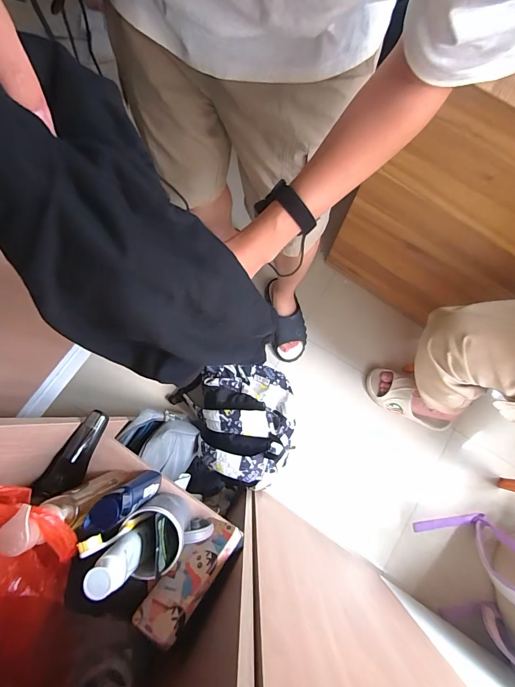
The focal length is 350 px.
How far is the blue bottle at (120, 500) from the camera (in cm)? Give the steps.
Edge pixels: (82, 535), (157, 472)
True size ≈ 13.5 cm
Apparent size = √((157 − 82)² + (535 − 472)²) = 98 px
Depth = focal length × true size / apparent size = 350 × 13.5 / 98 = 48.2 cm
